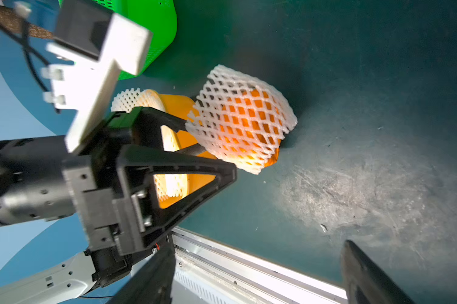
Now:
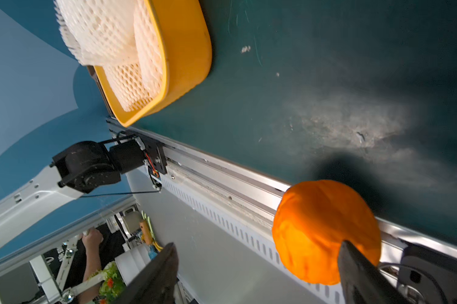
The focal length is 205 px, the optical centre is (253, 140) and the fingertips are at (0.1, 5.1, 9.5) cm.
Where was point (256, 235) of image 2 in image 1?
out of view
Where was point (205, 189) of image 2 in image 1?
[212, 276]
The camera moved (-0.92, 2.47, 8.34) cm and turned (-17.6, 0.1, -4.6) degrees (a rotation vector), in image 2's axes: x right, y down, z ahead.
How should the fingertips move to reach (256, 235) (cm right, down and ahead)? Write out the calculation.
In image 1: out of view, so can't triangulate
Depth ≈ 28.7 cm
Right of the camera ≈ 0.5 cm
Down from the camera ≈ 12.4 cm
From the fingertips = (right, down, depth) − fingertips = (0.5, 12.4, 28.7) − (0.1, 5.1, 9.5) = (0.4, 7.3, 19.2) cm
Would closing now pinch that exact spot? no
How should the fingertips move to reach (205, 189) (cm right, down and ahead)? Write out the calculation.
In image 1: (212, 276)
Lens distortion: small
With the camera's turn undone = (212, 276) rotated by (17.6, -0.1, 4.6) degrees = (210, 196)
Disparity in y = 196 − 189 = 7 px, too small to triangulate
Depth ≈ 34.7 cm
Right of the camera ≈ -8.1 cm
Down from the camera ≈ 7.8 cm
From the fingertips = (right, down, depth) − fingertips = (-8.1, 7.8, 34.7) − (0.1, 5.1, 9.5) = (-8.2, 2.7, 25.2) cm
Would closing now pinch that exact spot? no
